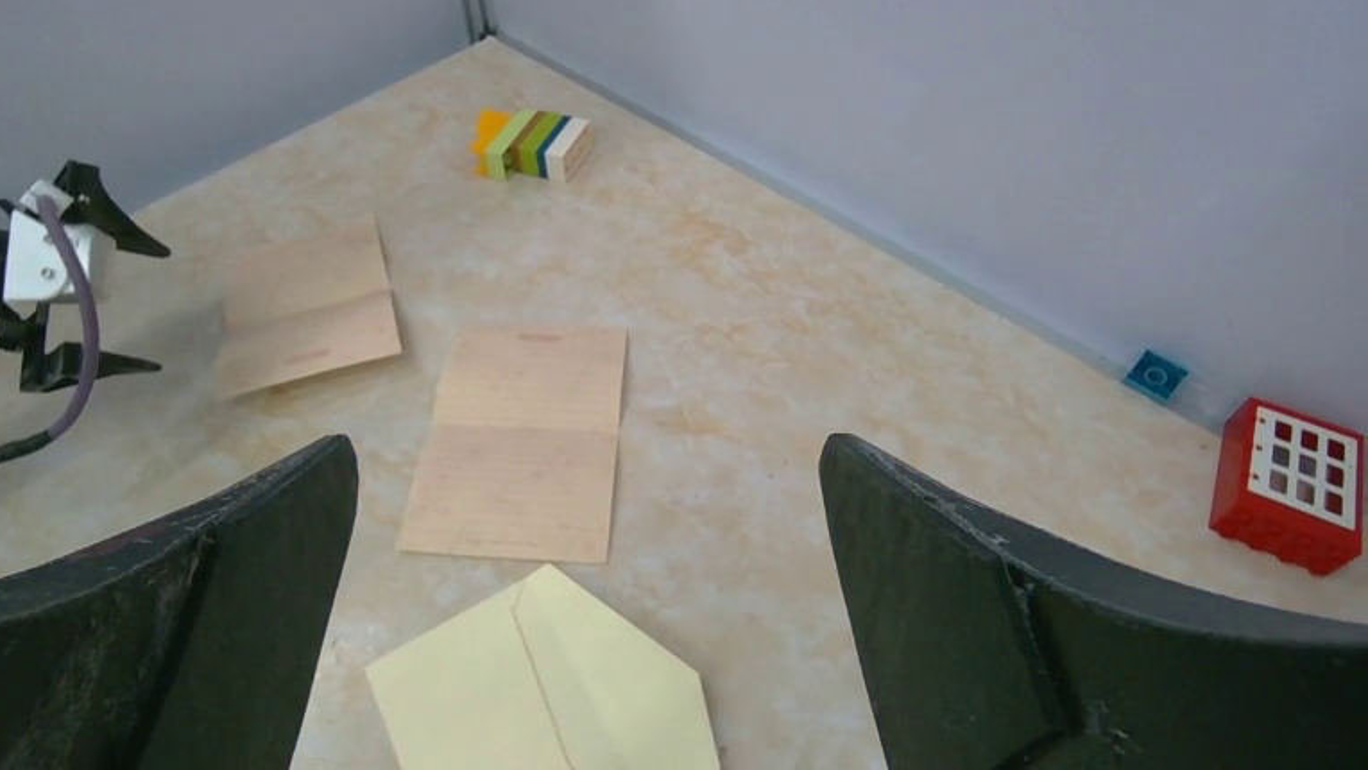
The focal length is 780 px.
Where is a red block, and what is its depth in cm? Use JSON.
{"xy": [1286, 509], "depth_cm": 46.5}
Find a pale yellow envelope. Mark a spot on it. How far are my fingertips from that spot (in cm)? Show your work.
Where the fingertips would meet: at (588, 452), depth ≈ 14.9 cm
Pale yellow envelope: at (538, 688), depth ≈ 45.1 cm
Ahead = object depth - fingertip depth = 45.1 - 14.9 = 30.2 cm
Right of the fingertips ≈ -3.8 cm
Down from the fingertips ≈ 18.0 cm
Distance = √(ahead² + right² + down²) = √(30.2² + (-3.8)² + 18.0²) = 35.4 cm
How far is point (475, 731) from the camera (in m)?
0.439
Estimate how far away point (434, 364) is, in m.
0.617
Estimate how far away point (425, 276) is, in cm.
68.3
